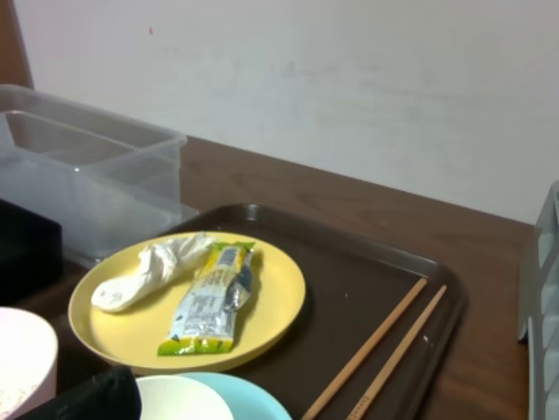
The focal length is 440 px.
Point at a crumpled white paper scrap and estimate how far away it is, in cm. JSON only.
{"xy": [149, 268], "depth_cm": 36.4}
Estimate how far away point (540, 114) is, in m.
0.53
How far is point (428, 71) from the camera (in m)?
0.56
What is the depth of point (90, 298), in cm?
35.5
